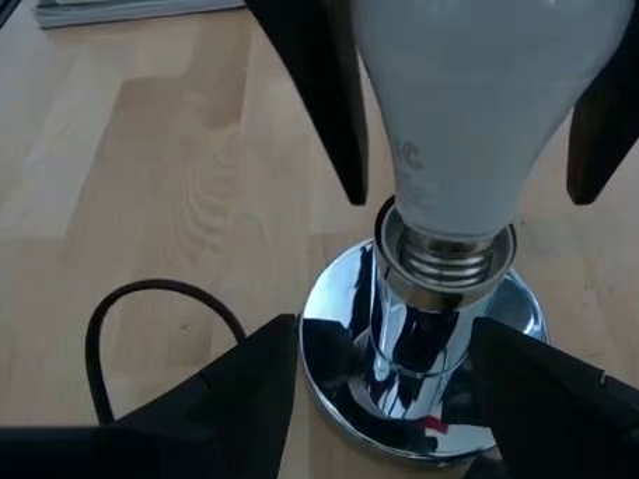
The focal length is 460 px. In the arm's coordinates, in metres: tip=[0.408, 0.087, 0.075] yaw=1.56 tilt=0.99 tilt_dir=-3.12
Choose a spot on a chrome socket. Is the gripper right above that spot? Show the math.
Chrome socket: at (428, 371)
Spot straight below the gripper: (377, 418)
Gap right in the picture ≈ 0.018 m
Gap up in the picture ≈ 0.013 m
Picture right, in the arm's axes = (cos(yaw), sin(yaw)) = (cos(1.56), sin(1.56)) = (0.011, 1.000)
Picture up, in the arm's axes = (-sin(yaw), cos(yaw)) = (-1.000, 0.011)
Move = gap right × picture right + gap up × picture up = 0.018 × (0.011, 1.000) + 0.013 × (-1.000, 0.011) = (-0.013, 0.018) m
Target = tip + move = (0.408, 0.087) + (-0.013, 0.018) = (0.395, 0.105) m
Distance to move = √((-0.013)² + 0.018²) = 0.022 m
Lined up (within 0.02 m)? 0.022 ≥ 0.02, so no
